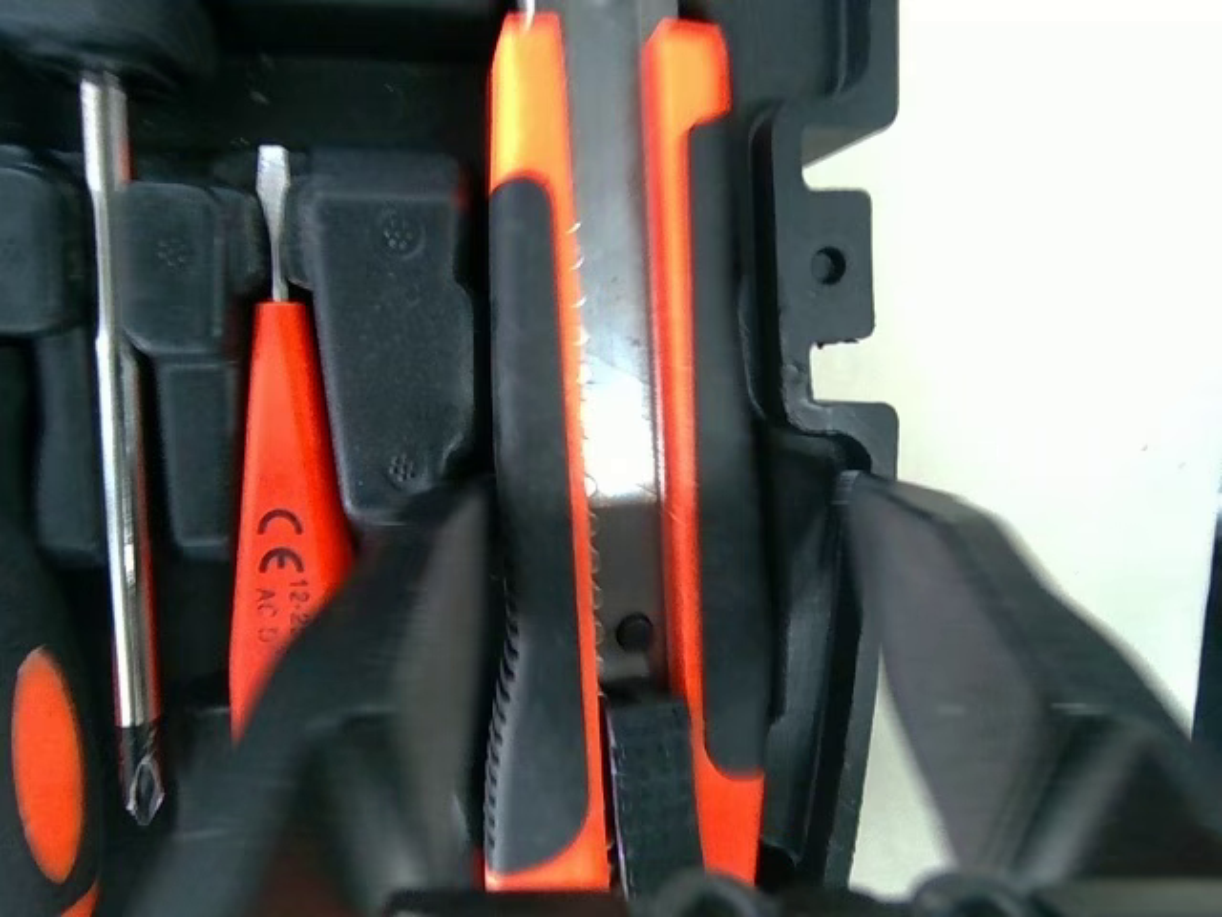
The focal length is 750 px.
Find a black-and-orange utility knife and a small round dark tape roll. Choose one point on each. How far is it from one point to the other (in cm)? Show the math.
Black-and-orange utility knife: at (638, 640), depth ≈ 10.1 cm
Small round dark tape roll: at (48, 755), depth ≈ 8.9 cm
Difference in the image plane ≈ 7.3 cm
Depth difference = 10.1 − 8.9 = 1.2 cm
Total distance = √(difference in the image plane² + depth difference²) = √(7.3² + 1.2²) = 7.4 cm
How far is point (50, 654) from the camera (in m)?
0.09
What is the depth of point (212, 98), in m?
0.09
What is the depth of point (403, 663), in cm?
6.8
